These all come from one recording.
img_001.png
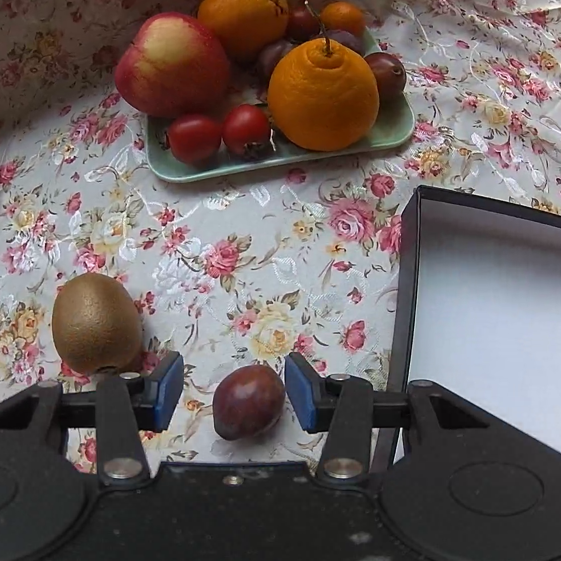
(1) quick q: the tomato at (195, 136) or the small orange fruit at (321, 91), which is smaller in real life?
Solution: tomato
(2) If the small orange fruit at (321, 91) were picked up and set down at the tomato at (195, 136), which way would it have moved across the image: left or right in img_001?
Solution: left
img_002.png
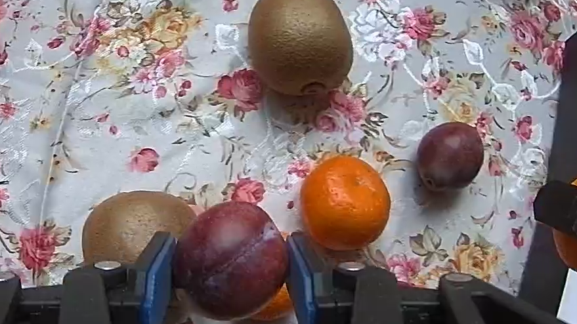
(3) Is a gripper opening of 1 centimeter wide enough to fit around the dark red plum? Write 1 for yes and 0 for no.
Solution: 0
